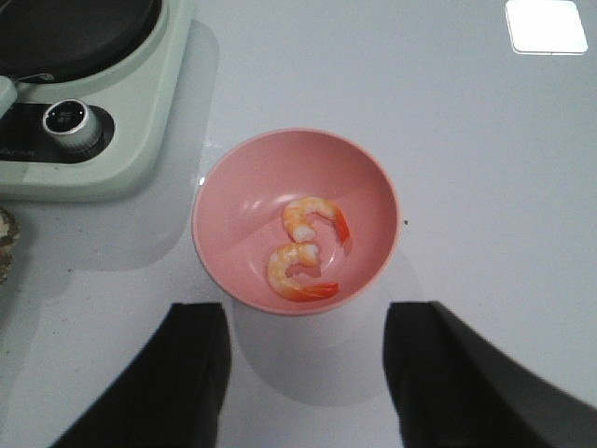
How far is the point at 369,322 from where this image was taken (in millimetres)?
321

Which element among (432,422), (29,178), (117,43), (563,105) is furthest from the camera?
(563,105)

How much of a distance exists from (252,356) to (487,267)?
0.180 metres

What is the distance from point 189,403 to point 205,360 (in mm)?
11

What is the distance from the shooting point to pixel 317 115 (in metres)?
0.408

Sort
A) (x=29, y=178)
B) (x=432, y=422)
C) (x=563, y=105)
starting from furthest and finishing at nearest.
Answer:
(x=563, y=105), (x=29, y=178), (x=432, y=422)

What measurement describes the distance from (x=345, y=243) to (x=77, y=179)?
192mm

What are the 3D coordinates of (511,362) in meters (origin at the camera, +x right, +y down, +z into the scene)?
(0.038, 0.026, 0.081)

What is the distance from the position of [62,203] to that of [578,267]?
0.398 meters

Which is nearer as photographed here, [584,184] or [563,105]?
[584,184]

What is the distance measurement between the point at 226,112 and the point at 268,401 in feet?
0.805

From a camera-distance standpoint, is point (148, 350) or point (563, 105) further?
point (563, 105)

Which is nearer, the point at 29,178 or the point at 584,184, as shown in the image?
the point at 29,178

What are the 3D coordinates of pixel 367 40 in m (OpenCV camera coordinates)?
(0.070, -0.168, 0.449)

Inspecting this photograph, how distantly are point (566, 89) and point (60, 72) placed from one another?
1.386 feet

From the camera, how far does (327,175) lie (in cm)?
34.1

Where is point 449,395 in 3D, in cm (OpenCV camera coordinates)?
(2.7, 3.2, 8.1)

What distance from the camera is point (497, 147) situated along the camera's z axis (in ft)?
1.259

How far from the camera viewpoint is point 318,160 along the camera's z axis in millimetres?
336

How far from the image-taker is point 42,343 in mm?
324

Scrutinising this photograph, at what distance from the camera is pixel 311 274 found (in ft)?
1.075

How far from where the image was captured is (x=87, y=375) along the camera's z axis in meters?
0.313

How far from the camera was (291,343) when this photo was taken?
0.318 m
